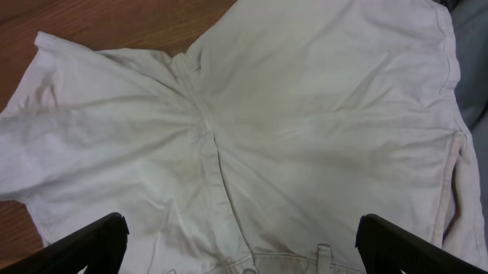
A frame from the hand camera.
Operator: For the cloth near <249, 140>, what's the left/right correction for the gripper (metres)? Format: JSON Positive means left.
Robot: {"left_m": -0.009}
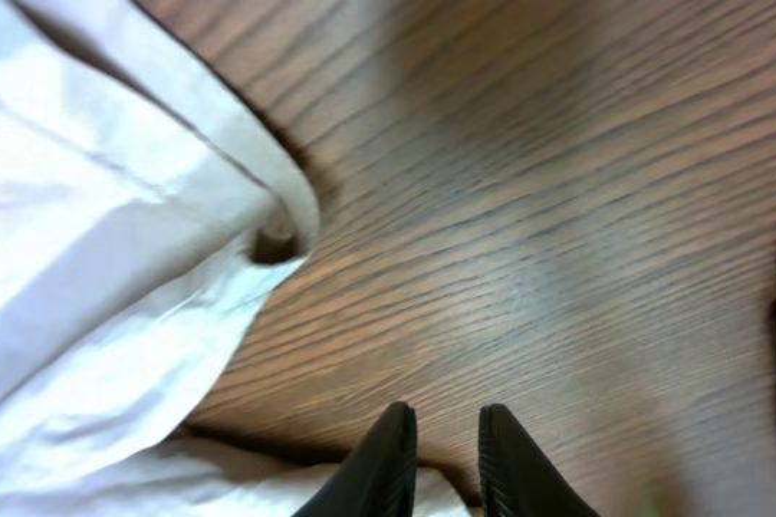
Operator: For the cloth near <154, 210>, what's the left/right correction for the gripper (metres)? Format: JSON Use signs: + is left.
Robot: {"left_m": 0.121}
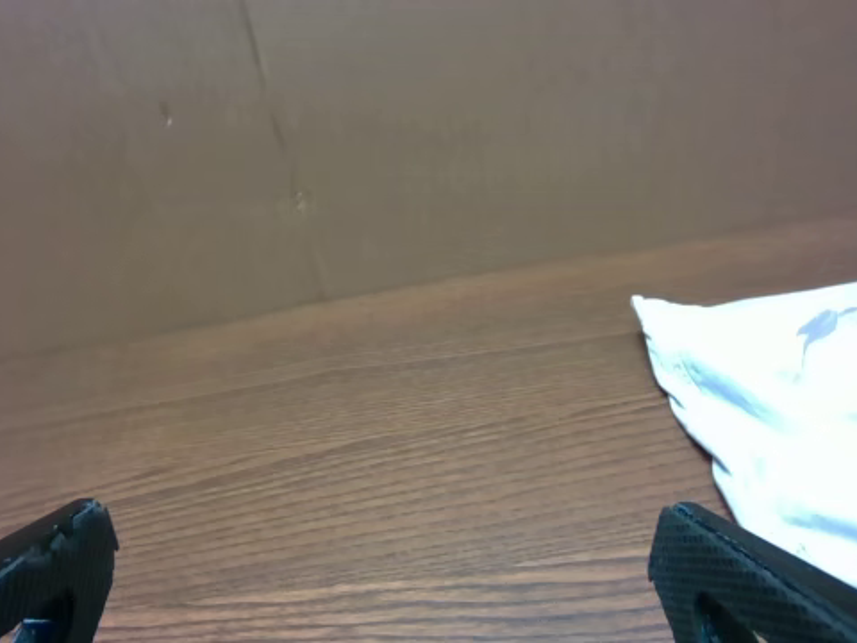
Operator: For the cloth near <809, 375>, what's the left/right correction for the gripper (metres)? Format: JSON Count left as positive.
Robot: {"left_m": -0.264}
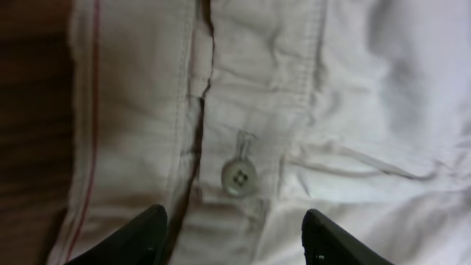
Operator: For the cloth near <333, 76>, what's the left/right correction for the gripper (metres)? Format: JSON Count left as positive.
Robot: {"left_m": -0.052}
